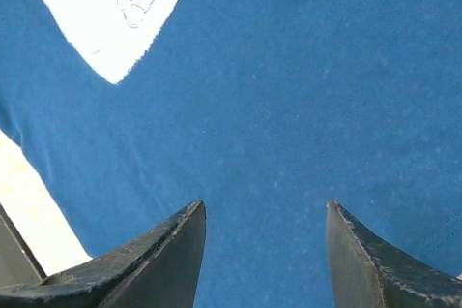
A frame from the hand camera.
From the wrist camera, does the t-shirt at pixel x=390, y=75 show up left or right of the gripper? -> Right.
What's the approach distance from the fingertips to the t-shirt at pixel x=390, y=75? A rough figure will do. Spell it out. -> Ten centimetres.
